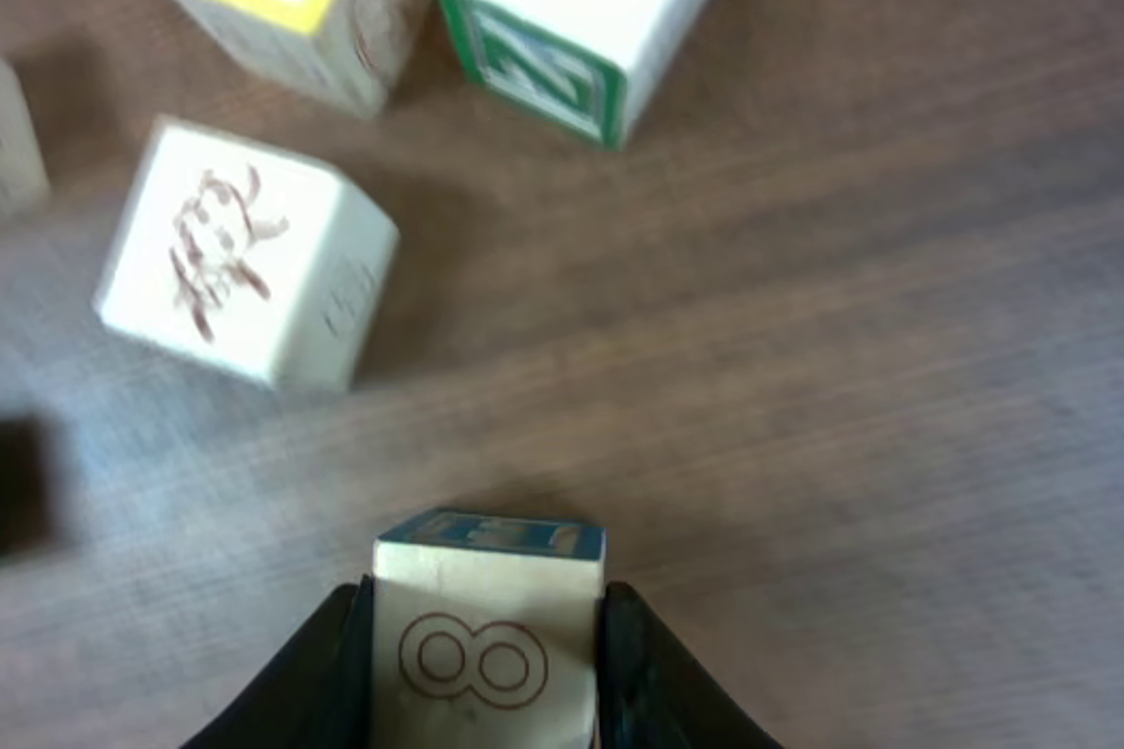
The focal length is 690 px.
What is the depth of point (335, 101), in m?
0.123
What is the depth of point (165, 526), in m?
0.125
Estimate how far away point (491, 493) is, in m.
0.117
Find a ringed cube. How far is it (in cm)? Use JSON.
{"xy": [257, 244], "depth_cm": 9.5}
